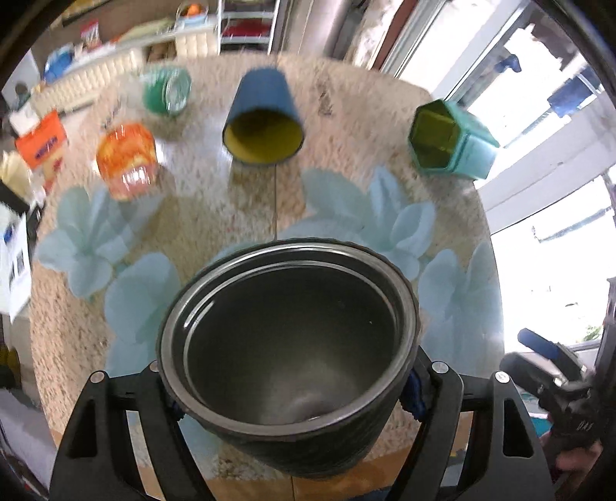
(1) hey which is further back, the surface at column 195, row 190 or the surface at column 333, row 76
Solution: surface at column 333, row 76
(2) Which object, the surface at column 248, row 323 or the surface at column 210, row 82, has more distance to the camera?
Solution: surface at column 210, row 82
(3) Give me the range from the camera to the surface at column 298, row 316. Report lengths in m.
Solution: 0.112
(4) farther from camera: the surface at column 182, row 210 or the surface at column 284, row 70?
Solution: surface at column 284, row 70
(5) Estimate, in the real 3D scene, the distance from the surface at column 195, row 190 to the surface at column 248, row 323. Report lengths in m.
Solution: 0.163
